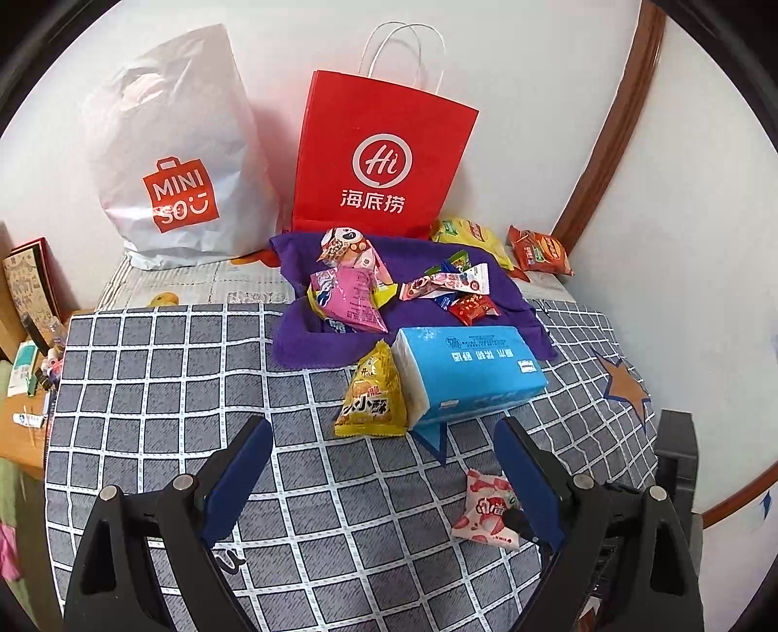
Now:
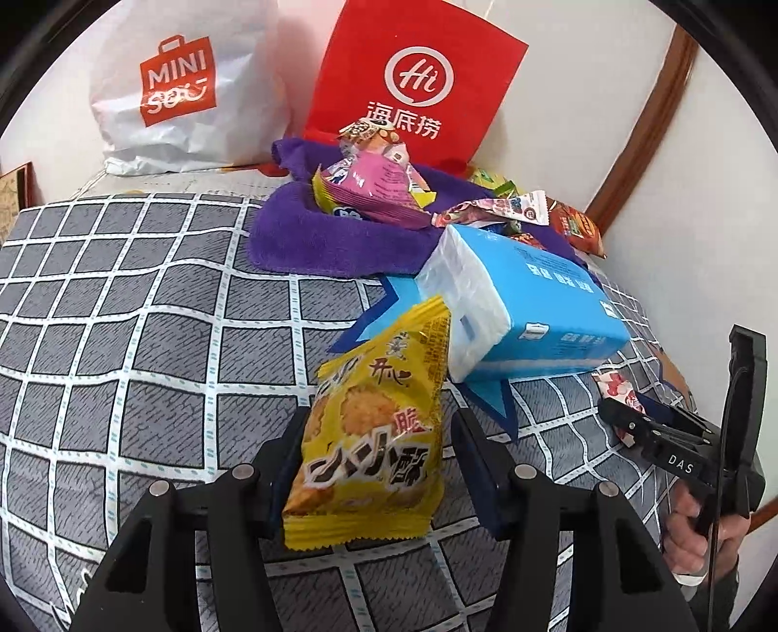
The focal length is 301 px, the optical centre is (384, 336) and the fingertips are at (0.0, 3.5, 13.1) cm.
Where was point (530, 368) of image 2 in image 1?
[459, 417]
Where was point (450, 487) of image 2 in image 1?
[403, 491]
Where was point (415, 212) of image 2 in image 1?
[377, 324]
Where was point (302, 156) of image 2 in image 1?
[295, 256]
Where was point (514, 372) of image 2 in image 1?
[450, 419]
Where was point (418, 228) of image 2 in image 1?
[381, 332]
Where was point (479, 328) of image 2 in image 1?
[416, 403]
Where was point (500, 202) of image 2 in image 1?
[451, 277]
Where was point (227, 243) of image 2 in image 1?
[259, 352]
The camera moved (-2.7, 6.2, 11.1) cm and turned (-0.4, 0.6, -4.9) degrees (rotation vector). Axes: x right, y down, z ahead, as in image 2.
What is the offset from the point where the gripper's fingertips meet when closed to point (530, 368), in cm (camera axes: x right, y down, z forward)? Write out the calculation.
Same point in image 1: (459, 417)
Lens distortion: too large to triangulate
Depth ≈ 17.1 cm
Right of the camera ≈ 9.2 cm
Down from the camera ≈ 2.0 cm
Offset = (right, down, depth) - fingertips = (9.2, 2.0, 17.1) - (0.0, 3.5, 13.1) = (9.2, -1.5, 4.0) cm
Would closing now pinch that exact spot? no
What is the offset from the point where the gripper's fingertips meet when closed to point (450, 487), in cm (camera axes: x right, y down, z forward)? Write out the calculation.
Same point in image 1: (403, 491)
Lens distortion: too large to triangulate
Depth ≈ 11.9 cm
Right of the camera ≈ 3.0 cm
Down from the camera ≈ 6.7 cm
Offset = (right, down, depth) - fingertips = (3.0, 6.7, 11.9) - (0.0, 3.5, 13.1) = (3.0, 3.2, -1.2) cm
Would closing now pinch that exact spot? no
